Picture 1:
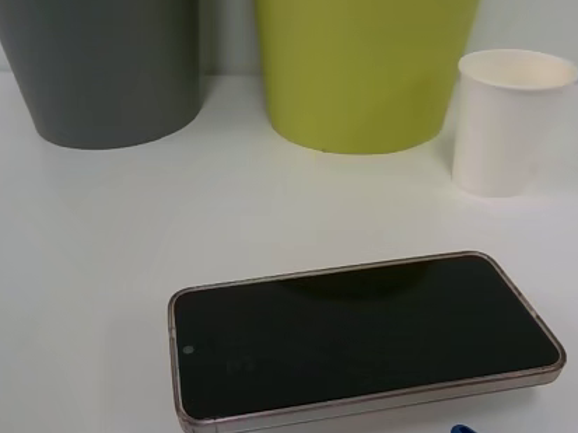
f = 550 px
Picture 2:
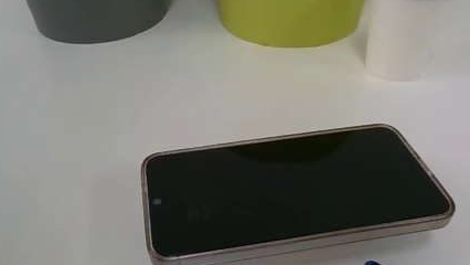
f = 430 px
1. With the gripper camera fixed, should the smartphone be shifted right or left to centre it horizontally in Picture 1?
left
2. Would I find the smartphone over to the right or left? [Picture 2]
right
